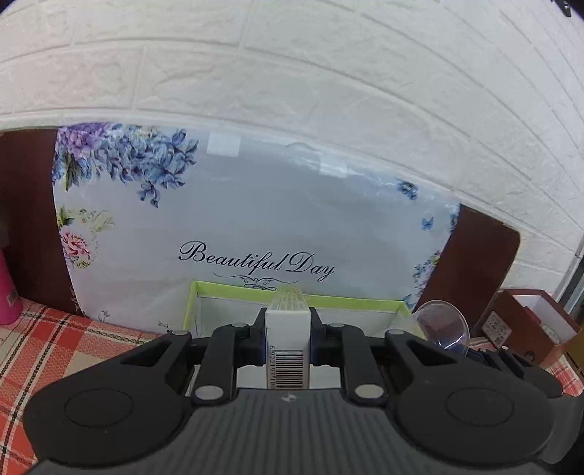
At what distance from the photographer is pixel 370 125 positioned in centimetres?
26.0

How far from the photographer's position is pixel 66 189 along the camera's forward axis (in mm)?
212

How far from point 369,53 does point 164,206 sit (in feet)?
0.857

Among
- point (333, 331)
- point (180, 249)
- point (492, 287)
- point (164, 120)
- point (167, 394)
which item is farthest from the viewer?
point (492, 287)

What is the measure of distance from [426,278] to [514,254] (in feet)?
0.728

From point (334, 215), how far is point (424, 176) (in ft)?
0.440

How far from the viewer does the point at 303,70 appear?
224 mm

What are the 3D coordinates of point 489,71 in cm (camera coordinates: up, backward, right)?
(23.6, -22.9, 27.0)

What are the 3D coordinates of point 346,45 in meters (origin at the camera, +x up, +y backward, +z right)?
(0.203, -0.213, 0.059)

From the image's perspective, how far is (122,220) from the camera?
0.795ft

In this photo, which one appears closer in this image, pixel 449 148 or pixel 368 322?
pixel 449 148

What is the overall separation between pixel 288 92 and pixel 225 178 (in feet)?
0.342

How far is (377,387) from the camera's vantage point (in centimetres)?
6.1

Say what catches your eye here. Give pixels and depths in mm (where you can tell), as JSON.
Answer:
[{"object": "brown box", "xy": [529, 322]}, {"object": "cup", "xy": [444, 325]}, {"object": "open light-green box", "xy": [234, 292], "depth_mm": 306}]

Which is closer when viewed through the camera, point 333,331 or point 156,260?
point 333,331

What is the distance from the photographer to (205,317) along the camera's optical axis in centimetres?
31.7

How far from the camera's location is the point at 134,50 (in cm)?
18.3

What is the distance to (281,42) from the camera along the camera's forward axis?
0.676ft
